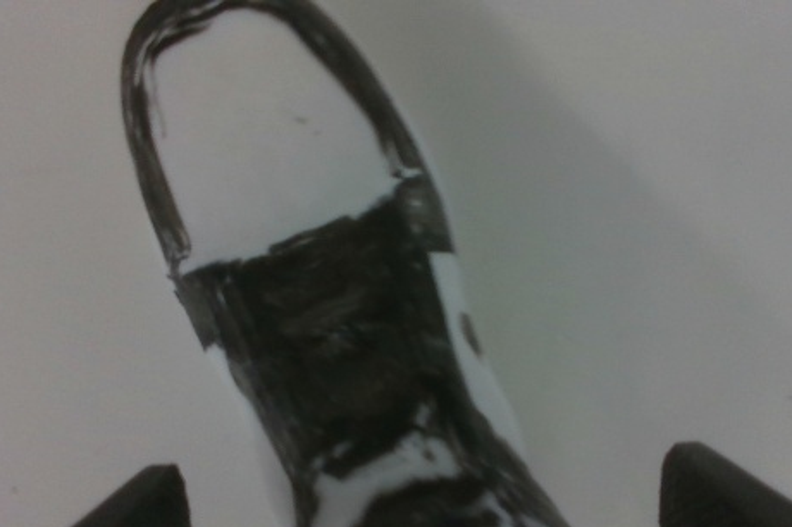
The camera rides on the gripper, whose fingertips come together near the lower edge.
1. Give me the in-plane correction for aiming the gripper at the shoe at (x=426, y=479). (in centimetres)
0.2 cm to the left, then 0.6 cm up.
2. What depth would a depth sensor at the camera report for the shoe?
A) 6.5 cm B) 11.8 cm
B)
